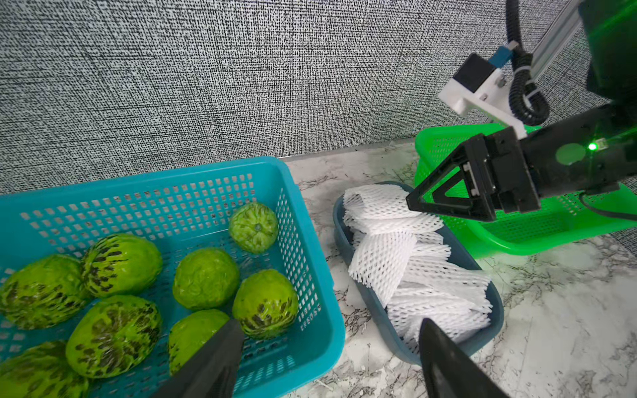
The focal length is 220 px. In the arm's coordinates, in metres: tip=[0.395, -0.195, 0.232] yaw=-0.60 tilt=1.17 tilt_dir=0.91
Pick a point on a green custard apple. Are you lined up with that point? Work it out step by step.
Green custard apple: at (113, 339)
Spot straight below the gripper: (305, 365)
Gap right in the image ≈ -0.180 m
Gap up in the image ≈ 0.020 m
Image right, in the arm's axes = (cos(yaw), sin(yaw)) = (cos(-0.60), sin(-0.60)) = (0.825, -0.565)
Image up, in the arm's axes = (-sin(yaw), cos(yaw)) = (0.565, 0.825)
Move = gap right × image right + gap up × image up = -0.180 × (0.825, -0.565) + 0.020 × (0.565, 0.825) = (-0.137, 0.118) m
Target = tip + move = (0.395, -0.195) + (-0.137, 0.118) = (0.258, -0.077) m
Distance to move = √((-0.137)² + 0.118²) = 0.181 m
Lined up (within 0.02 m)? 0.181 ≥ 0.02, so no
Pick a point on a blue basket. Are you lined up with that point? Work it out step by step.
Blue basket: at (176, 208)
Spot straight below the gripper: (305, 365)
Gap right in the image ≈ -0.187 m
Gap up in the image ≈ 0.170 m
Image right, in the arm's axes = (cos(yaw), sin(yaw)) = (cos(-0.60), sin(-0.60)) = (0.825, -0.565)
Image up, in the arm's axes = (-sin(yaw), cos(yaw)) = (0.565, 0.825)
Move = gap right × image right + gap up × image up = -0.187 × (0.825, -0.565) + 0.170 × (0.565, 0.825) = (-0.058, 0.246) m
Target = tip + move = (0.395, -0.195) + (-0.058, 0.246) = (0.337, 0.051) m
Distance to move = √((-0.058)² + 0.246²) = 0.253 m
Lined up (within 0.02 m)? 0.253 ≥ 0.02, so no
